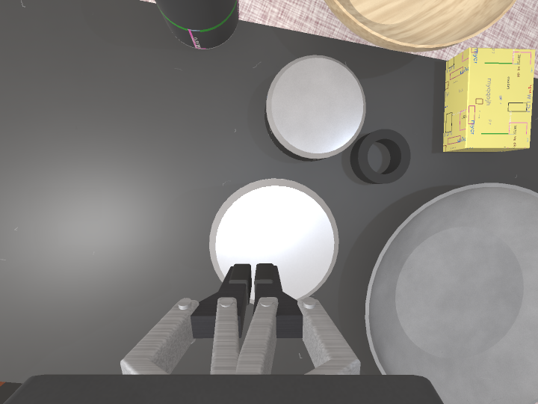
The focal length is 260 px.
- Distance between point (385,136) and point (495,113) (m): 0.097 m
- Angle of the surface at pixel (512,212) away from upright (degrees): 58 degrees
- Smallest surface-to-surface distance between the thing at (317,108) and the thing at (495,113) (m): 0.093 m
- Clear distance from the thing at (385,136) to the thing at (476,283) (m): 0.031 m
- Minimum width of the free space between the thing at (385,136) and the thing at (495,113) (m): 0.045 m
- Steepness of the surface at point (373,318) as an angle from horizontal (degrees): 42 degrees
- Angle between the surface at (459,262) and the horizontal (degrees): 0 degrees
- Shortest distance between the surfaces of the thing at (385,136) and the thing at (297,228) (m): 0.061 m
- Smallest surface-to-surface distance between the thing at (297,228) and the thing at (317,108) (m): 0.027 m
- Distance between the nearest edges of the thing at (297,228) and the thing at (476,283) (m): 0.067 m
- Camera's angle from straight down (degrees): 6 degrees
